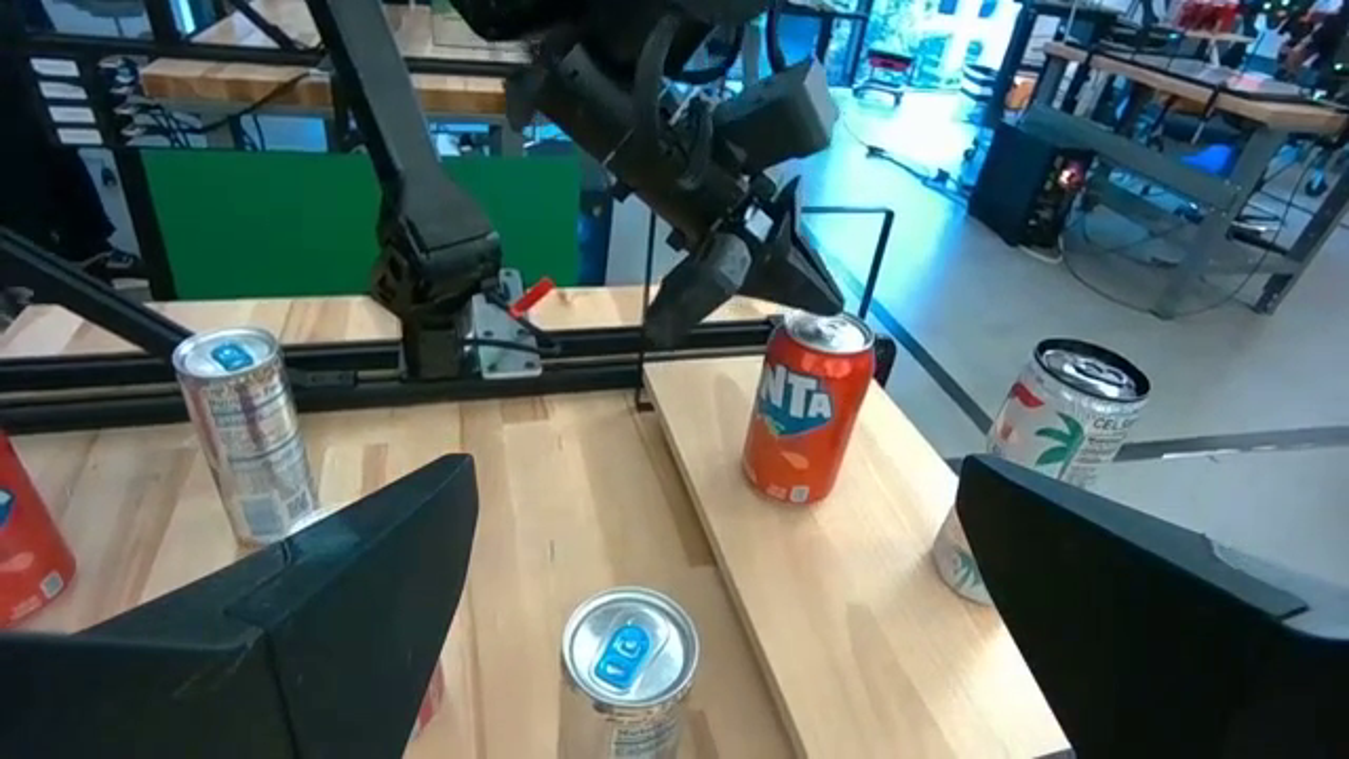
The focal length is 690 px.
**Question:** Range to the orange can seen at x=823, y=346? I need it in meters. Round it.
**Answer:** The camera is 0.40 m from the orange can seen at x=823, y=346.

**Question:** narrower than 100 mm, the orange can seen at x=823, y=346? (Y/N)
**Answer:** Y

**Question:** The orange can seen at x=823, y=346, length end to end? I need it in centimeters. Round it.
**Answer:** Estimated 12 cm.

